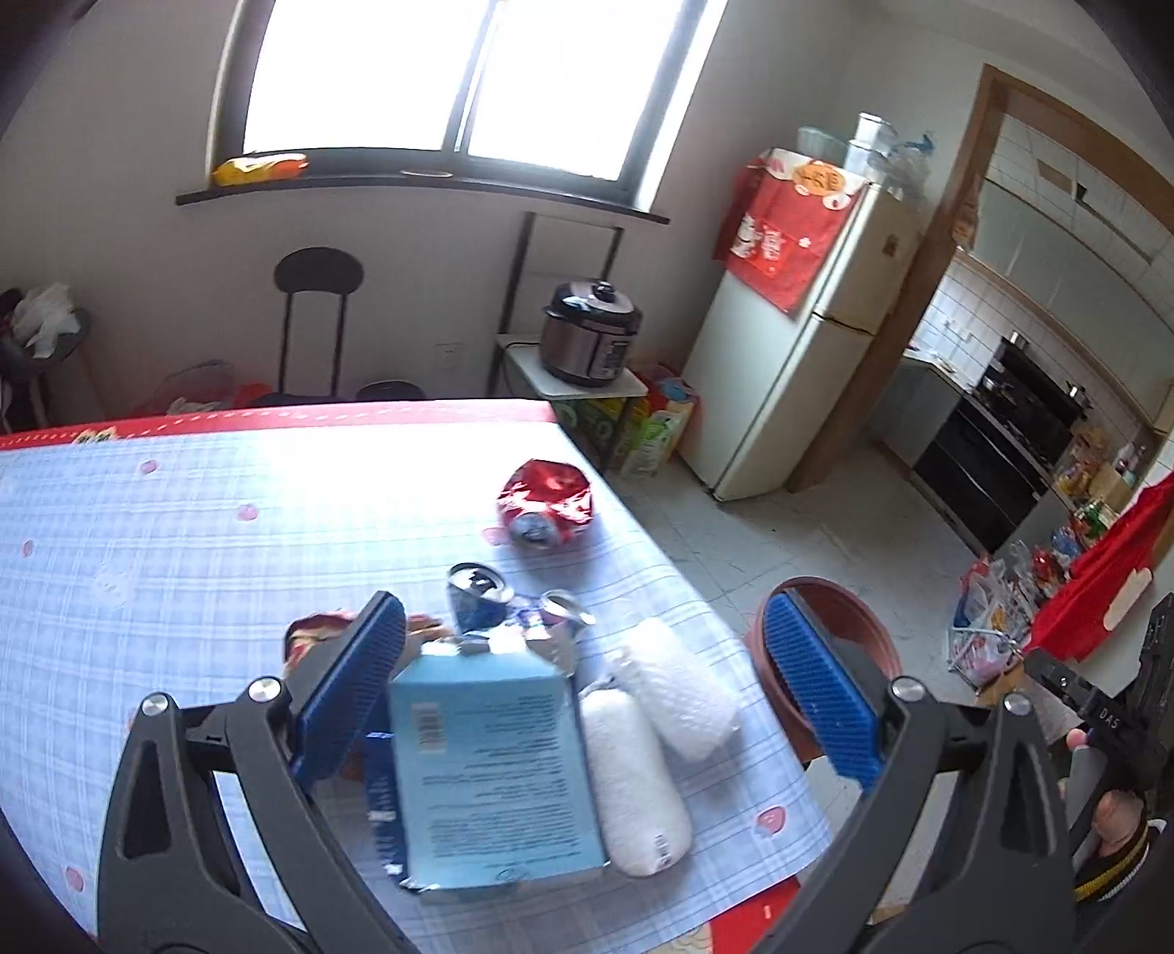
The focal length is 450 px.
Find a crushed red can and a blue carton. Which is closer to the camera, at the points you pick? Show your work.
Crushed red can: pixel (544, 505), depth ≈ 42.8 cm
Blue carton: pixel (491, 766), depth ≈ 21.8 cm
Comparison: 21.8 < 42.8
Closer to the camera: blue carton
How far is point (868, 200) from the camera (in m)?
1.010
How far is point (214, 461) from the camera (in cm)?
39.5
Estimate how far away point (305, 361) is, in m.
1.164
